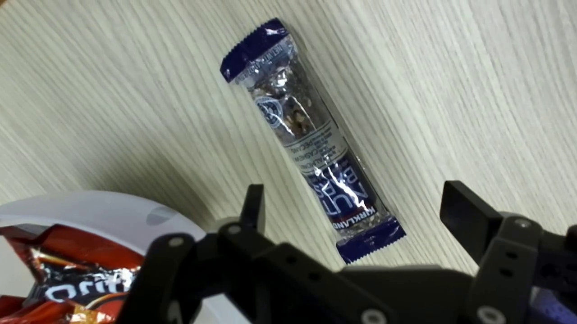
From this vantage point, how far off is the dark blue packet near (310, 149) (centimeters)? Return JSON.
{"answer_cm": 19.8}
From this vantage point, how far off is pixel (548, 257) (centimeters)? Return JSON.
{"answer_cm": 10.3}
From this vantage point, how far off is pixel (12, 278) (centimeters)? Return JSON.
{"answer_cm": 22.7}
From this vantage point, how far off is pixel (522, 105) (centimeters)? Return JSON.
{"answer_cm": 19.9}
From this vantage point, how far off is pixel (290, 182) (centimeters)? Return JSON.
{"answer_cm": 23.0}
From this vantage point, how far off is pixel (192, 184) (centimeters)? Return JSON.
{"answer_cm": 23.7}
